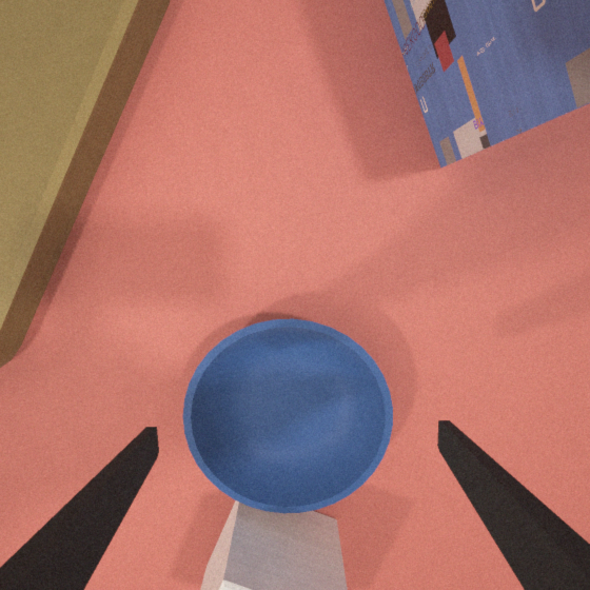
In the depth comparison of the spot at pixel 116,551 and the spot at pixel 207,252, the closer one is the spot at pixel 207,252.
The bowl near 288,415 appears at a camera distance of 15 cm.
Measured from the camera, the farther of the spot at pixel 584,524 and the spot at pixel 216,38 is the spot at pixel 584,524.
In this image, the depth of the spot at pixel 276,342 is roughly 14 cm.
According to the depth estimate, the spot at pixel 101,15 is 12 cm from the camera.
